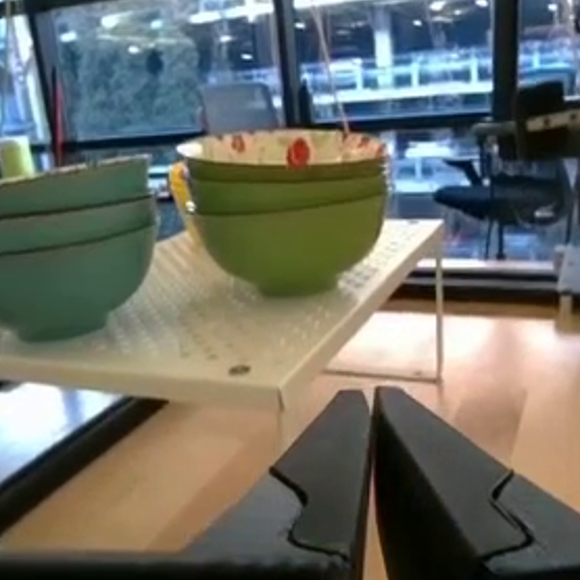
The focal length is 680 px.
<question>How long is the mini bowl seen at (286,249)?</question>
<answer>around 91 millimetres</answer>
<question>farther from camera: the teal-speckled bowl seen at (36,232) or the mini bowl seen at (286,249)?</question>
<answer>the mini bowl</answer>
